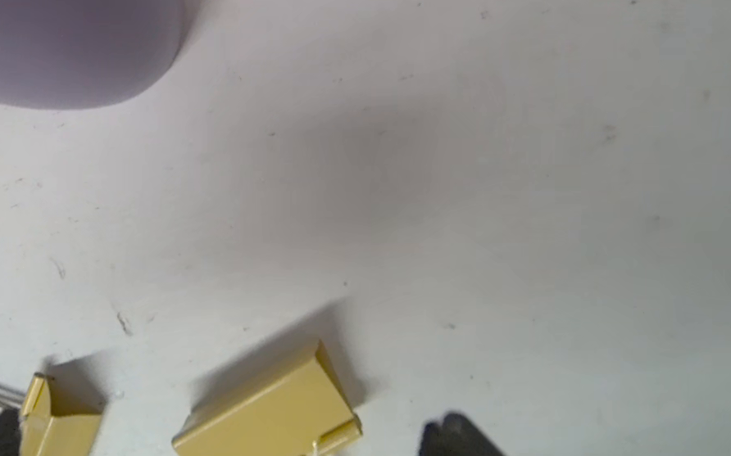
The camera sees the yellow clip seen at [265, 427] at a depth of 6.8 inches.
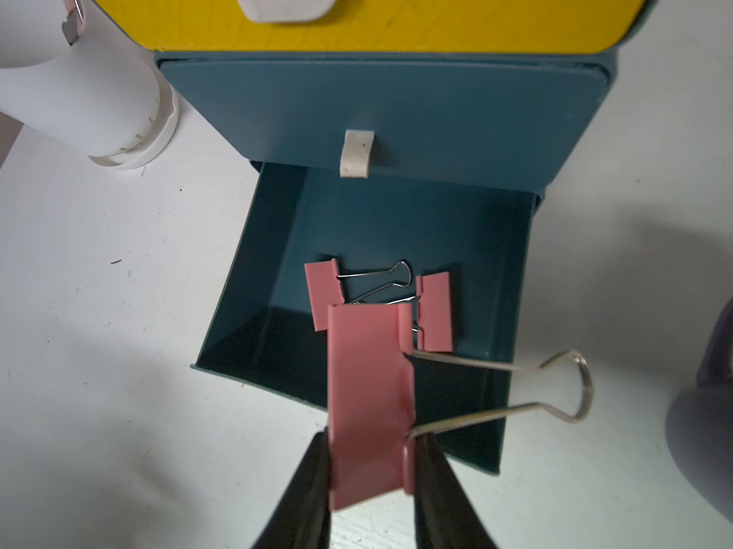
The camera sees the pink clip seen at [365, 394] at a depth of 3.4 inches.
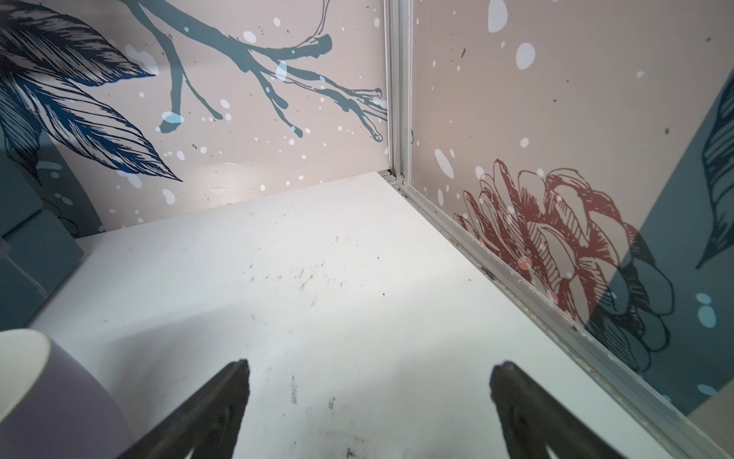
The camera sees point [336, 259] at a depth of 13.1 inches.
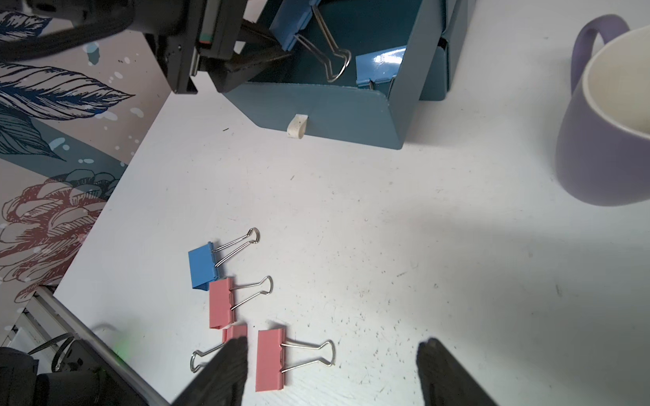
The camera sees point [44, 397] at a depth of 11.5 inches.
